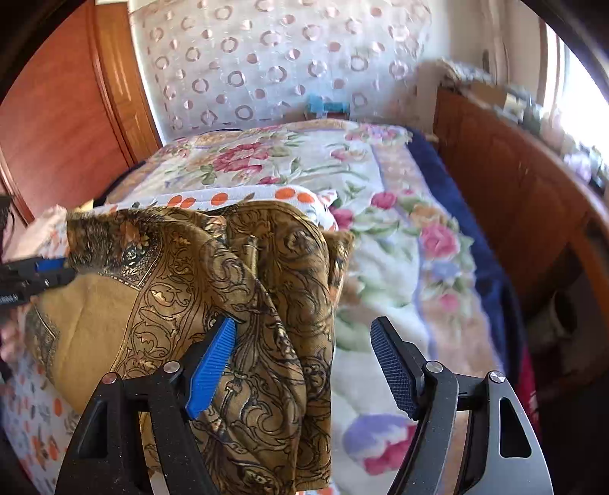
**Question:** How distant is point (348, 85) from point (364, 309) in centimeters? Leave out the unit.
**Answer:** 171

**Question:** Point (427, 127) — depth in centimeters? Leave out the unit.
**Answer:** 152

**Question:** How far away does point (364, 309) sit from the point where this was shot in centimeters? Leave out the unit.
**Answer:** 44

**Question:** Estimate the distance that separates point (438, 226) and point (386, 232). (in centimeters) Leave out the unit.
**Answer:** 16

**Question:** Estimate the depth separation of point (348, 85) relative to point (438, 226). (in centimeters) Leave out the unit.
**Answer:** 82

